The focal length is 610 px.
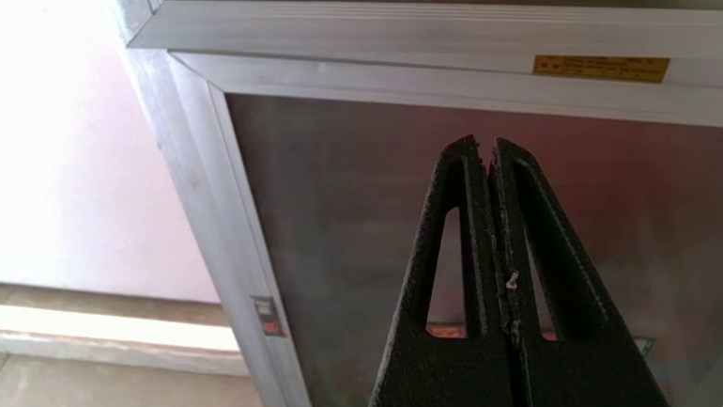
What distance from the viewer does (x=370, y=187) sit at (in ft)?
1.733

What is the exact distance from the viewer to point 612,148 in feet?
1.456

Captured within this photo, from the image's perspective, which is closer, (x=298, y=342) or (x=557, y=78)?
(x=557, y=78)

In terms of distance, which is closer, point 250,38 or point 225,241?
point 250,38

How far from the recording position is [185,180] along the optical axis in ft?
1.846

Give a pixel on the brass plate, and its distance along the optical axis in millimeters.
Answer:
(601,67), 389 millimeters

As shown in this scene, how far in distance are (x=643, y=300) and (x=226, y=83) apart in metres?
0.438

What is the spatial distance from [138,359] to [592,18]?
1166 mm

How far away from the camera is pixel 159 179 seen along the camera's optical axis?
0.905 m

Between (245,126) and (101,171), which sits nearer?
(245,126)

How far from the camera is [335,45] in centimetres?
42.2

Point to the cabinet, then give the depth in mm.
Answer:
(582, 35), 375 mm

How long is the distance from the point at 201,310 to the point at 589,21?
960 millimetres

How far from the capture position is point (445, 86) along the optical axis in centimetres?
42.8

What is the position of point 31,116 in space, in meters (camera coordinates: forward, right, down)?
(0.852, -0.429, -0.116)

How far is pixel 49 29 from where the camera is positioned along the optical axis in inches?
29.00

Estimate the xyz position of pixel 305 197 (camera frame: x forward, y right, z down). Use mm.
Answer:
(555, -48, -5)

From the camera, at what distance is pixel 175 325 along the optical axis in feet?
3.888

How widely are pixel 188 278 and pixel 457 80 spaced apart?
0.800 meters
